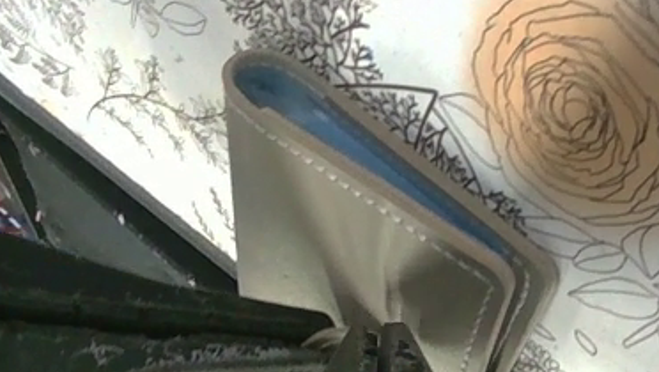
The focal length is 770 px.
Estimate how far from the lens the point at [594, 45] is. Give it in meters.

about 0.103 meters

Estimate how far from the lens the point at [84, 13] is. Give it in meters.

about 0.236 meters

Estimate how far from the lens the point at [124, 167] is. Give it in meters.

about 0.281 meters

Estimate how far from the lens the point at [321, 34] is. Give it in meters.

about 0.150 meters

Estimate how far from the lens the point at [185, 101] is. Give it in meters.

about 0.214 meters

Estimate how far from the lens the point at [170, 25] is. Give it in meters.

about 0.197 meters

